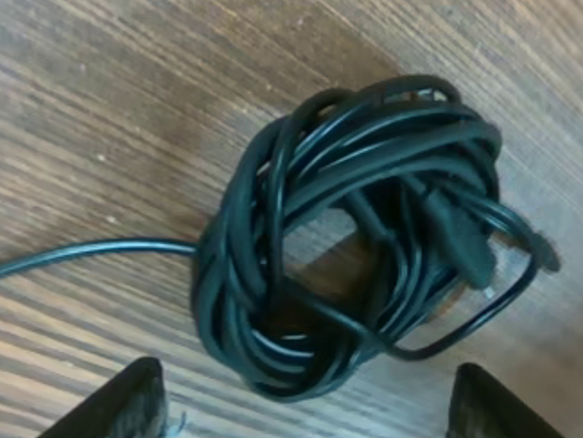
Could you figure out which of the surface at (165,56) and the surface at (156,419) is farther away?
surface at (165,56)
Calculate the distance from the surface at (81,379) to the surface at (180,189). (in inches) Digits only.
2.2
Where along the depth axis is the surface at (81,379), counting from the camera (inches)? Digits only.
6.0
how far away is the surface at (180,189) from the camera in this shot
(in inches) Digits only.
5.6
Report the depth value at the surface at (119,230). (in inches) Digits only.
5.6
I need to know which is nearer the camera, the surface at (393,69) or the surface at (11,185).
surface at (11,185)
Estimate the real-world distance between the surface at (156,419) and the surface at (119,230). (in inches) Digits only.
2.3
Estimate, in the real 3D scene, the distance from the surface at (11,185) to the surface at (165,56). (in inches) Digits only.
1.7
